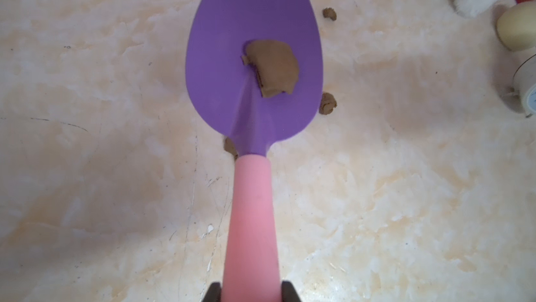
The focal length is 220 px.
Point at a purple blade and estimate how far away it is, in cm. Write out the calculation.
Location: (247, 10)
Opposite edges: (185, 67), (322, 67)
Apparent span = 322 - 185 = 137 px
Actual span: about 7.1 cm
Depth = focal length * actual span / apparent span = 220 * 7.1 / 137 = 11.4 cm
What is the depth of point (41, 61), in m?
0.210
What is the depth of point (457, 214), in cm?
28.2
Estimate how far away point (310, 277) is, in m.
0.229
